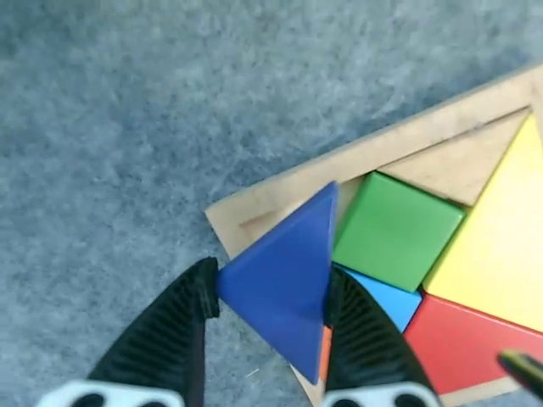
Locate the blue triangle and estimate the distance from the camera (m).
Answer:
(284, 275), 0.111 m

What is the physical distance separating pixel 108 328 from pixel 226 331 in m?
0.053

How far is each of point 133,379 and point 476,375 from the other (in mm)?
134

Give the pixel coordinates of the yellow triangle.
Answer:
[501,246]

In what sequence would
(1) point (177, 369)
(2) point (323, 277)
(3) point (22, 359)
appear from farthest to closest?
(3) point (22, 359) → (2) point (323, 277) → (1) point (177, 369)

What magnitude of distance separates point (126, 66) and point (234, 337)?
0.115 metres

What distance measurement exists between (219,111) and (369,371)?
94 mm

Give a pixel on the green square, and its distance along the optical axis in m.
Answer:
[394,230], 0.133 m

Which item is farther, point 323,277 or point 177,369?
point 323,277

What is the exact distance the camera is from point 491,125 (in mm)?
120

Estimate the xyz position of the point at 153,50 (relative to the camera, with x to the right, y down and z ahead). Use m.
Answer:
(-0.042, -0.051, 0.128)

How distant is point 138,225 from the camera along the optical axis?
151 millimetres

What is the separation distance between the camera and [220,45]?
0.126 metres

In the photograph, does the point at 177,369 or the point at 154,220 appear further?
the point at 154,220

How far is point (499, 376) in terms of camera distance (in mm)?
151

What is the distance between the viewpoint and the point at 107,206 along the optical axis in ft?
0.489

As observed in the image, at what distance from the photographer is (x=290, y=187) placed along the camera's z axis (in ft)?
0.436

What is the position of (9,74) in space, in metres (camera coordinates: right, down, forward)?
(-0.096, -0.046, 0.135)

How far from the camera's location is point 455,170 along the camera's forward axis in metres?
0.125

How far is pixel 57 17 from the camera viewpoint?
0.127m

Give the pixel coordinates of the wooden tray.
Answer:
[271, 204]
